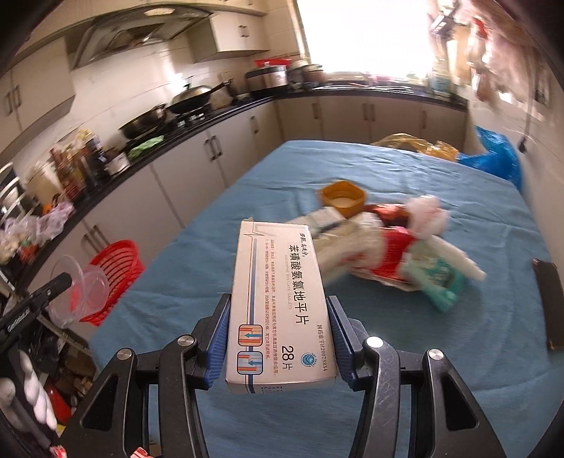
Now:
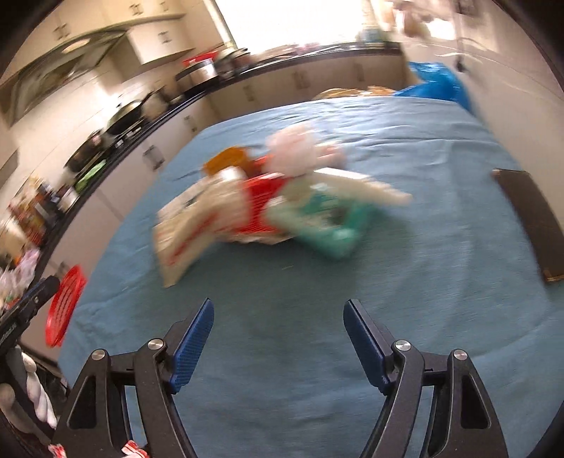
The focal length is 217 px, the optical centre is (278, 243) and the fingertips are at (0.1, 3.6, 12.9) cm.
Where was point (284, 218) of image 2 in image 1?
[415, 273]
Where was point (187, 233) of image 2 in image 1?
[331, 263]
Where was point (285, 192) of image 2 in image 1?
[412, 250]
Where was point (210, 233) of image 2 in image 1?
[349, 268]
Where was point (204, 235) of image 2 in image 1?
[342, 268]
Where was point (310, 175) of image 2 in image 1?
[430, 240]
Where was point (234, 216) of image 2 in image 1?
[375, 259]
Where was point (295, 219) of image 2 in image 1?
[423, 276]
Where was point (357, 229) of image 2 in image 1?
[456, 293]
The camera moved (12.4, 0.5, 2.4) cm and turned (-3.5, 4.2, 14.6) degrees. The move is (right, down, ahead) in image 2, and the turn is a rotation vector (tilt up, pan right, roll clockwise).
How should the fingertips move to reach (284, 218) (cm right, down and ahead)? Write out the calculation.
Match in image 1: (415, 273)
Lens distortion: too large to triangulate
Depth by eye ≈ 17.6 cm
Right of the camera = (x - centre x) * depth / focal length = (284 - 278) * 17.6 / 217 = 0.5 cm
Down from the camera = (y - centre y) * depth / focal length = (218 - 243) * 17.6 / 217 = -2.0 cm
Offset = (right, down, depth) - fingertips = (0.5, -2.0, 17.6) - (0.1, 3.6, 12.9) = (0.4, -5.6, 4.7) cm
Would closing now pinch that exact spot? no
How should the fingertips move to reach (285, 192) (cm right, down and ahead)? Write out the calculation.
Match in image 1: (412, 250)
Lens distortion: too large to triangulate
Depth by eye ≈ 18.2 cm
Right of the camera = (x - centre x) * depth / focal length = (285 - 278) * 18.2 / 217 = 0.6 cm
Down from the camera = (y - centre y) * depth / focal length = (192 - 243) * 18.2 / 217 = -4.3 cm
Offset = (right, down, depth) - fingertips = (0.6, -4.3, 18.2) - (0.1, 3.6, 12.9) = (0.5, -7.9, 5.3) cm
Would closing now pinch that exact spot? no
